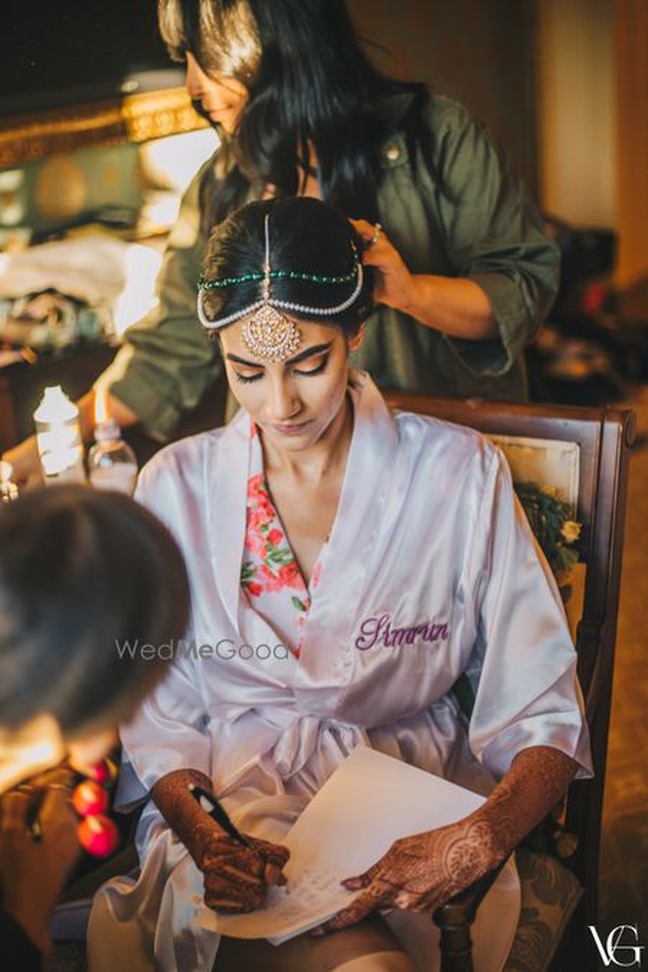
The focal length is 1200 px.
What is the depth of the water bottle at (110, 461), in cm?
202.5
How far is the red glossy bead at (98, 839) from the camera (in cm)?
156.9
